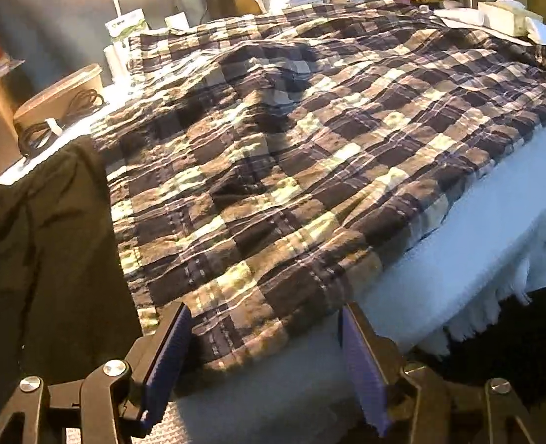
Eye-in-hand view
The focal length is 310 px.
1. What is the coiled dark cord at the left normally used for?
Carrying power or signals
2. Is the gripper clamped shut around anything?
No, its fingers are spread apart with nothing clamped between them.
3. How far from the camera would you say the spot near (x=318, y=161) is?
7 in.
4. Compare the depth of pixel (x=418, y=397) and the spot near (x=482, y=221). Which is farther?
The spot near (x=482, y=221).
5. quick check: pixel (x=52, y=381) or the spot near (x=20, y=261) closer to cam?
Pixel (x=52, y=381).
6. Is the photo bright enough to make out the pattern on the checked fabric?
Yes, the light is good enough to see the pattern clearly.
